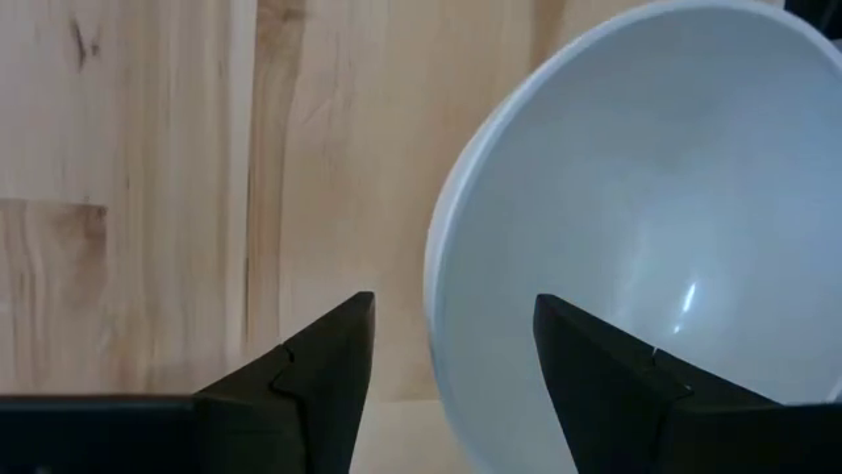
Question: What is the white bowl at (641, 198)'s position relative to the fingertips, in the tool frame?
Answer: 0.076 m right, 0.014 m up and 0.068 m forward, relative to the hand.

